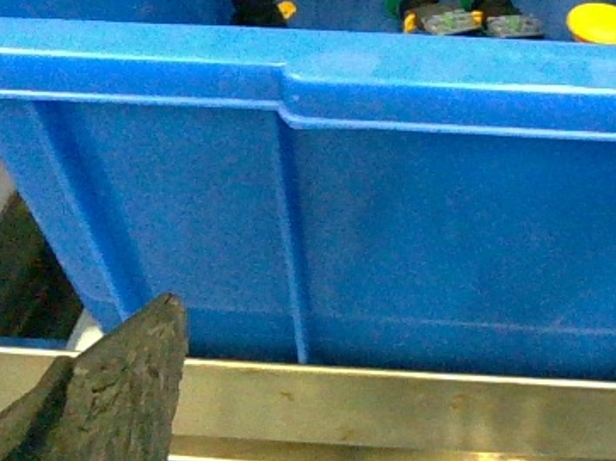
> Find: distance between gripper tips and the bright crossbar at x=446, y=409. No need to be exact.
18 centimetres away.
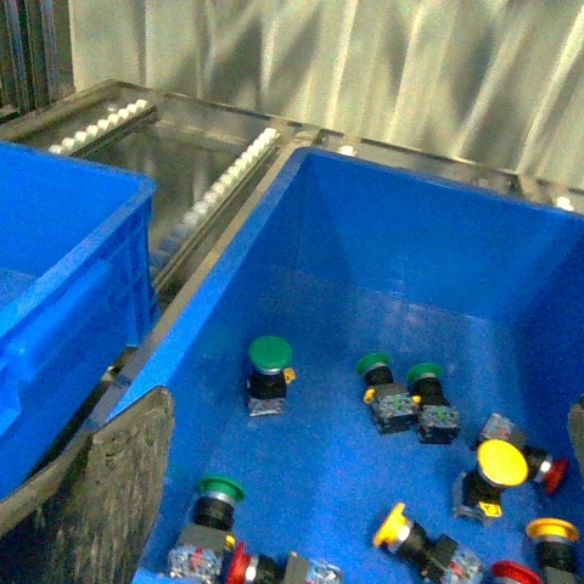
> Find: distance between gripper tips and the box at x=45, y=280. No need to be exact.
30 centimetres away.
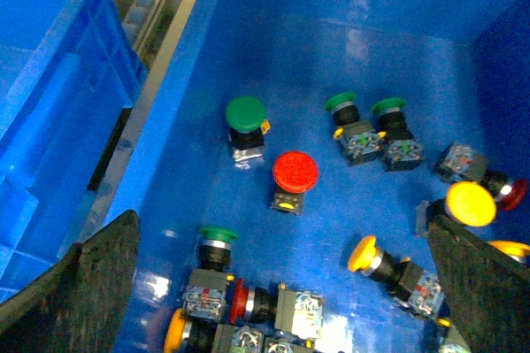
> Find: distance between gripper tips and the red button at x=295, y=172. No need to be exact.
20 centimetres away.
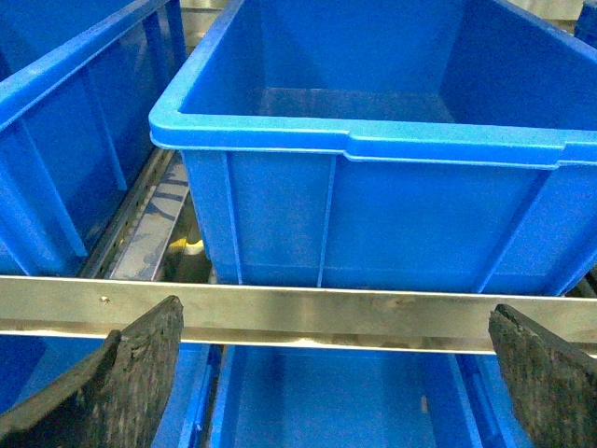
> Find: distance between gripper tips and the stepped-rim crate at x=372, y=146. No need to be exact.
12 centimetres away.
